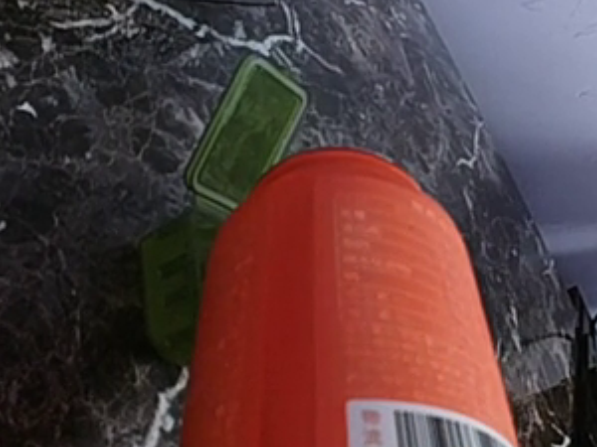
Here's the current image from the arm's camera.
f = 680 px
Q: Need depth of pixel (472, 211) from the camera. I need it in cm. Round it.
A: The estimated depth of pixel (472, 211) from the camera is 49 centimetres.
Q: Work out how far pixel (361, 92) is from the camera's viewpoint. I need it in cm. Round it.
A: The camera is separated from pixel (361, 92) by 39 centimetres.
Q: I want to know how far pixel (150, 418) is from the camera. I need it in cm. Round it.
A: Pixel (150, 418) lies at roughly 16 centimetres from the camera.
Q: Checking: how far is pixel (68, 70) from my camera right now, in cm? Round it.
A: Looking through the camera, pixel (68, 70) is about 18 centimetres away.
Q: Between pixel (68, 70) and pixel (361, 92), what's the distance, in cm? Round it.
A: The distance from pixel (68, 70) to pixel (361, 92) is 23 centimetres.
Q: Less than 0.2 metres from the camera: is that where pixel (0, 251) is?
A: Yep.
